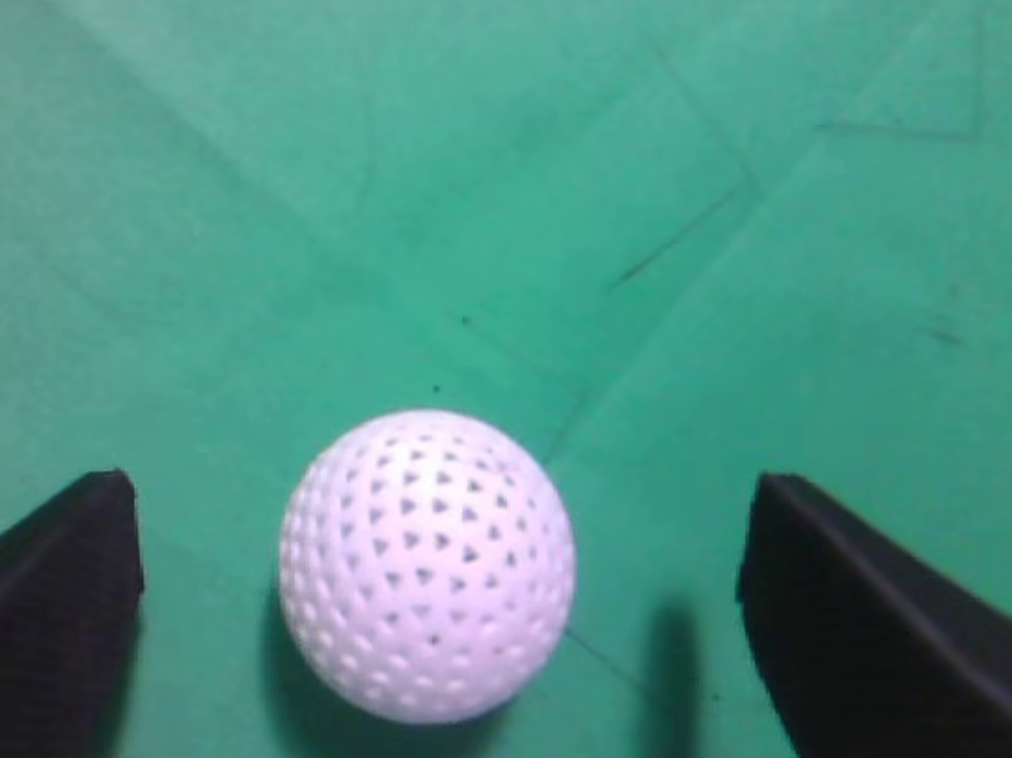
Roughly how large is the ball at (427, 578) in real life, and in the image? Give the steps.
Real size ≈ 3.7 cm
Edge pixels: (427, 410), (427, 723)
Apparent size = 723 − 410 = 313 px
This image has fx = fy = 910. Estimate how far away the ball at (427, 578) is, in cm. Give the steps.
Distance = focal length × real size / apparent size = 910 × 3.7 / 313 = 10.8 cm
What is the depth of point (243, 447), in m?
0.143
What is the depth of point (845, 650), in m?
0.095
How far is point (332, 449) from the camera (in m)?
0.116
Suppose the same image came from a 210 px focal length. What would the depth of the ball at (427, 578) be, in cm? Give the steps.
Distance = focal length × real size / apparent size = 210 × 3.7 / 313 = 2.5 cm
